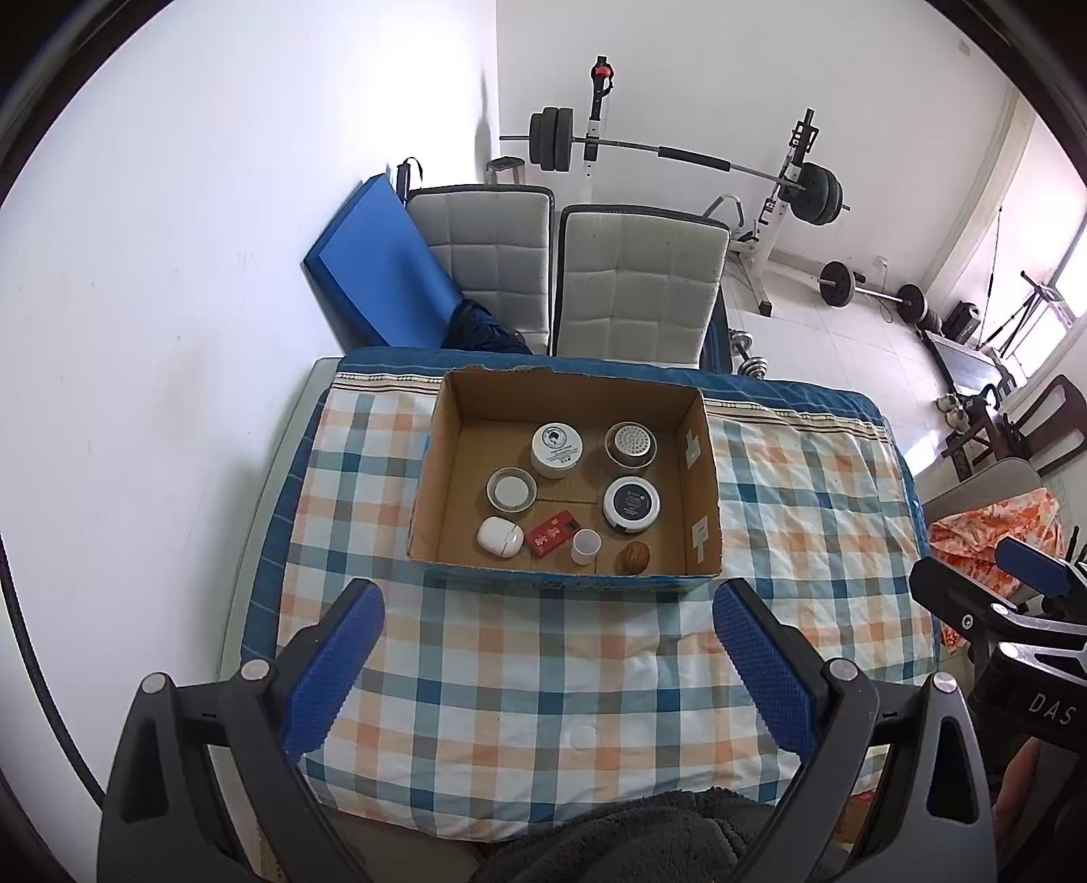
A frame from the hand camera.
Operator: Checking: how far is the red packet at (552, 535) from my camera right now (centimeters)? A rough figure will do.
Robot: ~52 cm
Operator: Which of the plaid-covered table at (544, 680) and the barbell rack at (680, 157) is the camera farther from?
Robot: The barbell rack
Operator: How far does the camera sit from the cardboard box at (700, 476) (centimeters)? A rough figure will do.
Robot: ~50 cm
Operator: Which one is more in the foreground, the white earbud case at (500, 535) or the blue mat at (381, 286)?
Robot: The white earbud case
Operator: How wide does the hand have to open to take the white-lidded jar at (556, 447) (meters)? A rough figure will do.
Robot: ~0.07 m
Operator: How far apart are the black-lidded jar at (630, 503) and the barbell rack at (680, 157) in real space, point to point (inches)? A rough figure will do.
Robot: ~69 in
